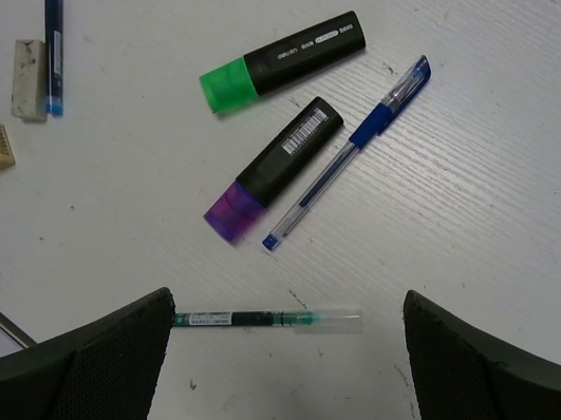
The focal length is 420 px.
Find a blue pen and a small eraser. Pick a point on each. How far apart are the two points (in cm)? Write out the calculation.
Blue pen: at (417, 75), depth ~ 24.4 cm
Small eraser: at (27, 98), depth ~ 29.1 cm
Gap in the image plane ~ 26.4 cm
Depth gap = 29.1 - 24.4 = 4.7 cm
Distance = sqrt(gap in the image plane**2 + depth gap**2) = sqrt(26.4**2 + 4.7**2) = 26.8 cm
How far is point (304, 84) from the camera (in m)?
0.263
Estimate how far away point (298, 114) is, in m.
0.256
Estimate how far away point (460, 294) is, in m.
0.248
